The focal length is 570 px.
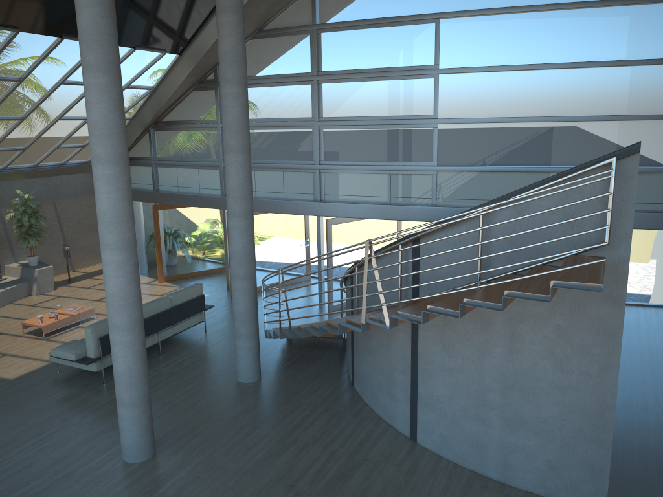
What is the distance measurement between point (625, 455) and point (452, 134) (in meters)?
6.19

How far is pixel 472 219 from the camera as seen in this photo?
5915 mm

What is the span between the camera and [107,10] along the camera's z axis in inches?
226

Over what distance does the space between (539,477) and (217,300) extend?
850 cm

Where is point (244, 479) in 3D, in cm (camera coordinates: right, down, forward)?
(-97, 256, 637)

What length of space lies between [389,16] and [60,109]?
258 inches

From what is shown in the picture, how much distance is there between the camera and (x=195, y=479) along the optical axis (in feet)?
20.9

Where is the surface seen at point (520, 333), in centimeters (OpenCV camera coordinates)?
(190, 86, 579)

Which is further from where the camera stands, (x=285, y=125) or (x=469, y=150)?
(x=285, y=125)

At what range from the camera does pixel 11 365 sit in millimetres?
9536

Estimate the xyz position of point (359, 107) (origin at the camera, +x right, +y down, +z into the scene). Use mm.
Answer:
(555, -2787, 11312)

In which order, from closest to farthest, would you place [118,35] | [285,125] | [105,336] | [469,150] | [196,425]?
[196,425]
[105,336]
[118,35]
[469,150]
[285,125]

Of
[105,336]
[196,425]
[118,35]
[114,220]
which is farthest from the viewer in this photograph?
[118,35]

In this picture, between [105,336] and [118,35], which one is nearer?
[105,336]

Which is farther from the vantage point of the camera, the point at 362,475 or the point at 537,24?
the point at 537,24

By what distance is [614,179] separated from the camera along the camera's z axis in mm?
4991

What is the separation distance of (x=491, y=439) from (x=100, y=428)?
4919 mm

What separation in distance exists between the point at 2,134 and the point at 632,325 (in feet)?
41.2

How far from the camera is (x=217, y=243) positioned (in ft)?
49.8

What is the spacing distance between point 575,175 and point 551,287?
1364mm

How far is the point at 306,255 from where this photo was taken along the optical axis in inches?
562

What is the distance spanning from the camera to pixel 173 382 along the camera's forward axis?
28.9ft

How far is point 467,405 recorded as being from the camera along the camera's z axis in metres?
6.34
